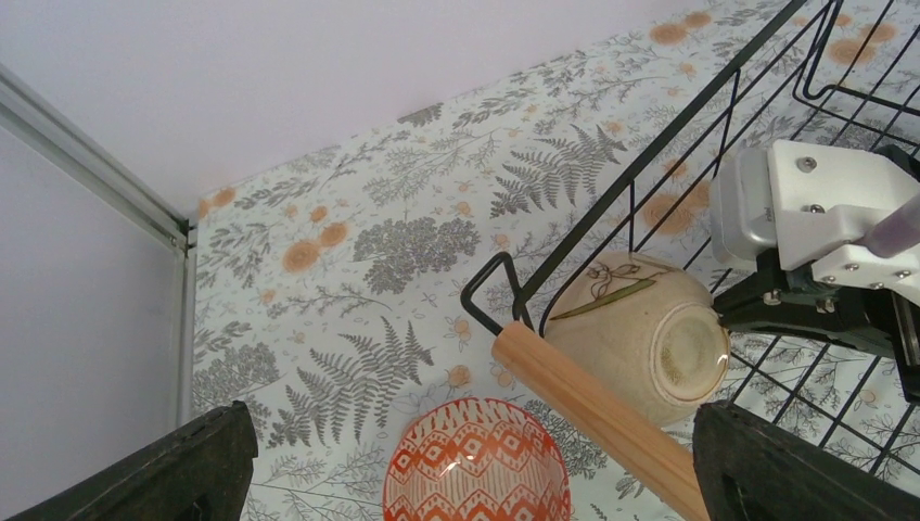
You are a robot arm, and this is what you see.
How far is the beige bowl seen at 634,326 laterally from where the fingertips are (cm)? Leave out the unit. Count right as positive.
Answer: 9.4
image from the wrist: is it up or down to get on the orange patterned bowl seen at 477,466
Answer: down
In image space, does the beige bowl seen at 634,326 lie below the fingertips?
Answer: no
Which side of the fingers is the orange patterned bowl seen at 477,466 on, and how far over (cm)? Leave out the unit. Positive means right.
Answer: 0.7
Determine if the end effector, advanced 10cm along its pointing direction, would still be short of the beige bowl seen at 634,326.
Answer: yes
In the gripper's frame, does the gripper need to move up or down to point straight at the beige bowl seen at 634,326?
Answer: down
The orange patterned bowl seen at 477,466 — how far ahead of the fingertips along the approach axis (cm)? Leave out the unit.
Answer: 17.2
